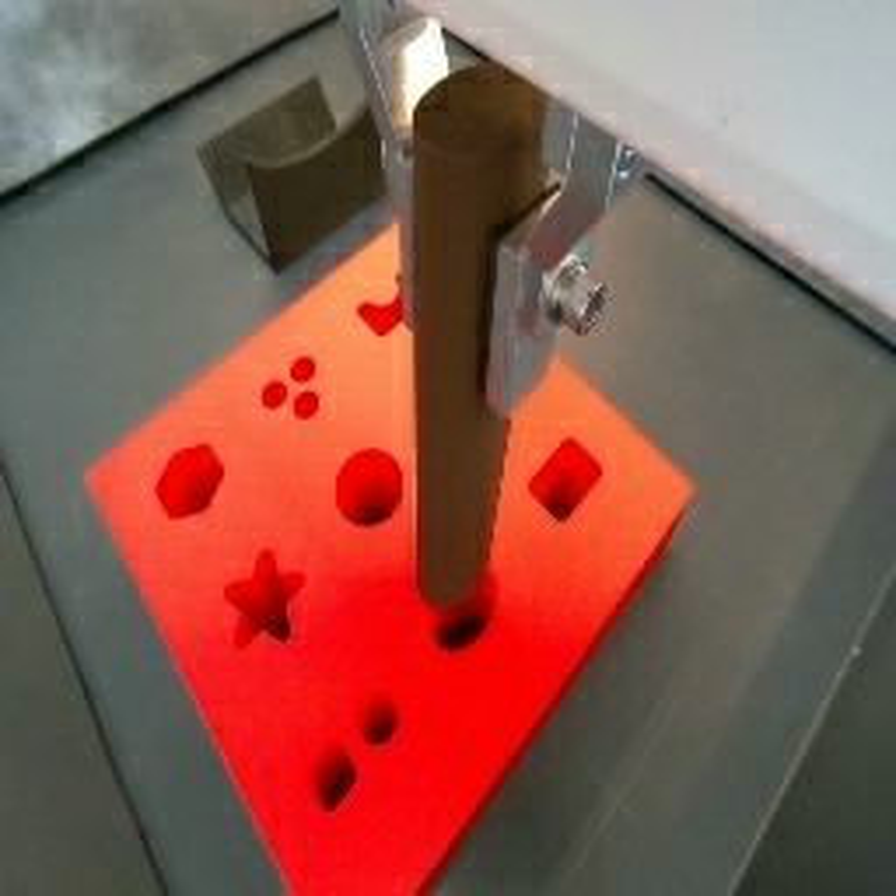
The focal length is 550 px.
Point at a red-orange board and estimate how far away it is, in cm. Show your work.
Pixel: (264, 519)
Opposite edges: (194, 388), (533, 727)
Size in pixels = √((533 - 194)² + (727 - 388)²) = 479 px
Physical size ≈ 22.8 cm
Depth = focal length × physical size / size in pixels = 550 × 22.8 / 479 = 26.2 cm
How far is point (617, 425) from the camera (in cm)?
29.6
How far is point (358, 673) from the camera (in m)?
0.242
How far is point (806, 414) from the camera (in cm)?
35.7
